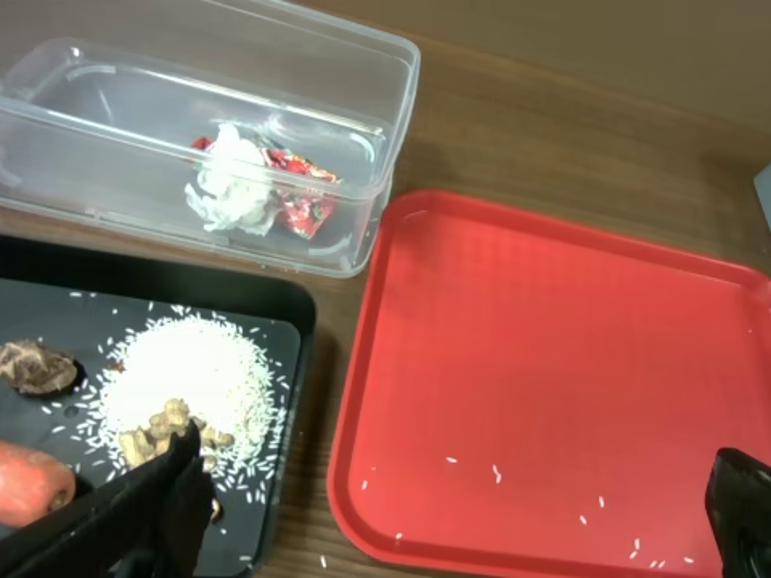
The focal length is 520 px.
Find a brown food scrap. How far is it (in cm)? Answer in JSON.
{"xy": [37, 370], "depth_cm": 29.4}
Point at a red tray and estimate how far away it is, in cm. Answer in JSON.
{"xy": [580, 354], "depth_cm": 42.7}
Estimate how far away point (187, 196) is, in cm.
35.8
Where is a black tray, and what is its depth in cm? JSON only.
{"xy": [13, 278], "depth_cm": 34.5}
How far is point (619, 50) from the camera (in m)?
0.632
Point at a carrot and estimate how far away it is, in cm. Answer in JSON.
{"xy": [5, 479], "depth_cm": 26.1}
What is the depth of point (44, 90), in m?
0.437
